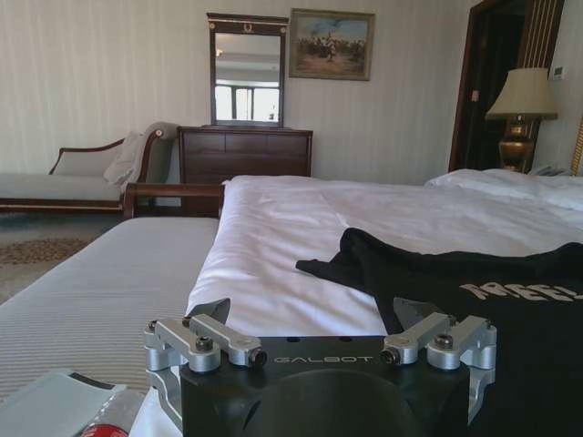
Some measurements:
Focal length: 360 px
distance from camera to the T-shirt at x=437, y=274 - 0.6 m
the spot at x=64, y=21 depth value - 3.2 m
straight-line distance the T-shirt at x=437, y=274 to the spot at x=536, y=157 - 2.7 m
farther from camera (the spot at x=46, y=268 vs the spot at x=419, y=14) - The spot at x=419, y=14
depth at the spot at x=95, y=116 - 3.4 m
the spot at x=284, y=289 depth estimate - 0.5 m
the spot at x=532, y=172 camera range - 2.3 m
